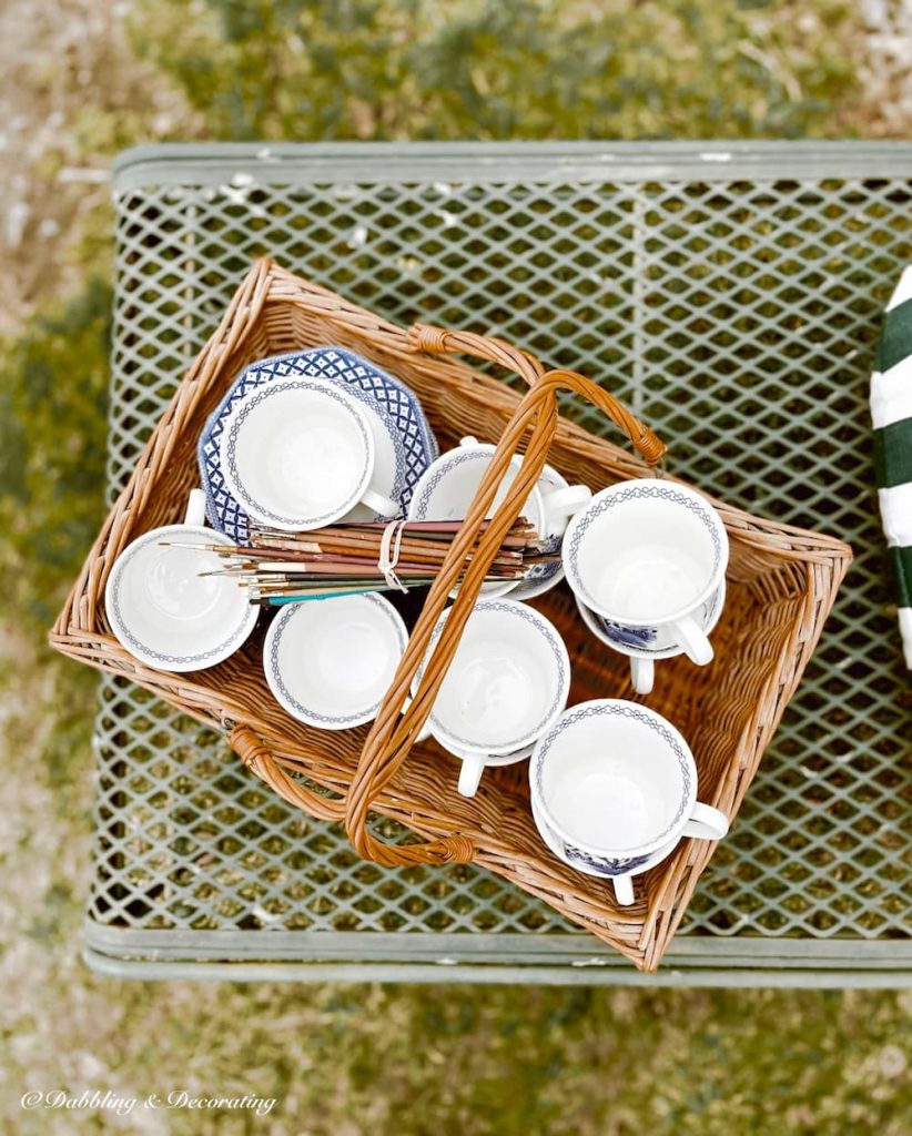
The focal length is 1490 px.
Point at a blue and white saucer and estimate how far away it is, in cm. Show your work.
Location: (376, 403)
Opposite edges: (196, 453), (422, 412)
Size in the image = sqrt((422 - 196)^2 + (453 - 412)^2) = 230 px
Physical size ≈ 13.5 cm
Distance = focal length * physical size / size in the image = 1490 * 13.5 / 230 = 87.5 cm
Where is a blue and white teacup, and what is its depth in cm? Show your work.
Location: (649, 565)
Opposite edges: (619, 483), (699, 665)
Size in the image = sqrt((699 - 619)^2 + (665 - 483)^2) = 199 px
Physical size ≈ 11.5 cm
Distance = focal length * physical size / size in the image = 1490 * 11.5 / 199 = 86.1 cm
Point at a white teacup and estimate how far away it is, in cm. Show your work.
Location: (618, 790)
Opposite edges: (549, 728), (716, 840)
Size in the image = sqrt((716 - 549)^2 + (840 - 728)^2) = 201 px
Physical size ≈ 11.6 cm
Distance = focal length * physical size / size in the image = 1490 * 11.6 / 201 = 86.0 cm
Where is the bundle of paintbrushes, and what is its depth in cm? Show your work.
Location: (364, 558)
Opposite edges: (210, 571), (558, 555)
Size in the image = sqrt((558 - 210)^2 + (571 - 555)^2) = 348 px
Physical size ≈ 18.9 cm
Distance = focal length * physical size / size in the image = 1490 * 18.9 / 348 = 80.9 cm
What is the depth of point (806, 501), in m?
1.019
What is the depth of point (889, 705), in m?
0.988
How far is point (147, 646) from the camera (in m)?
0.867
